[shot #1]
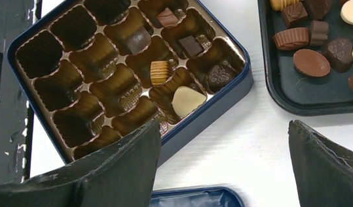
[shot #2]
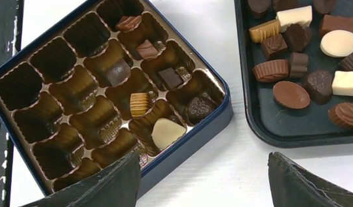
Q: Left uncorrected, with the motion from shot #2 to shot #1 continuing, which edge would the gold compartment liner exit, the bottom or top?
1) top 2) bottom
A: 1)
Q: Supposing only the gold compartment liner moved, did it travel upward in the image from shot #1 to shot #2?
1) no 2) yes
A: 1)
